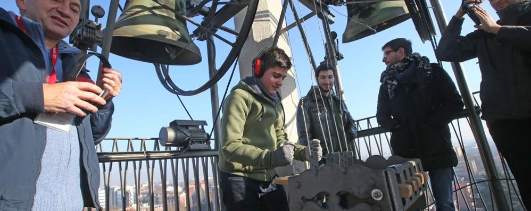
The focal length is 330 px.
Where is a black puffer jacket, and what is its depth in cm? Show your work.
Position in the image: (422, 119)
Opposite edges: (427, 169), (431, 63)
Size in the image = sqrt((431 - 427)^2 + (169 - 63)^2) = 106 px
Actual size ≈ 73.8 cm
Depth = focal length * actual size / size in the image = 330 * 73.8 / 106 = 229.8 cm
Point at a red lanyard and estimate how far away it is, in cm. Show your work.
Position in the image: (52, 52)
Opposite edges: (16, 15), (56, 81)
Size in the image = sqrt((56 - 16)^2 + (81 - 15)^2) = 77 px
Actual size ≈ 30.7 cm
Depth = focal length * actual size / size in the image = 330 * 30.7 / 77 = 131.6 cm
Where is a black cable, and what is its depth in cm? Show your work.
Position in the image: (224, 96)
Opposite edges: (209, 138), (239, 54)
Size in the image = sqrt((239 - 209)^2 + (138 - 54)^2) = 89 px
Actual size ≈ 69.5 cm
Depth = focal length * actual size / size in the image = 330 * 69.5 / 89 = 257.7 cm
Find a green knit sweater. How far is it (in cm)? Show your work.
Position in the image: (251, 134)
Opposite edges: (242, 81), (256, 179)
Size in the image = sqrt((256 - 242)^2 + (179 - 81)^2) = 99 px
Actual size ≈ 55.0 cm
Depth = focal length * actual size / size in the image = 330 * 55.0 / 99 = 183.3 cm
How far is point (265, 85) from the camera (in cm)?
192.6
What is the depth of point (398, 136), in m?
2.340
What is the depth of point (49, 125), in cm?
117.8
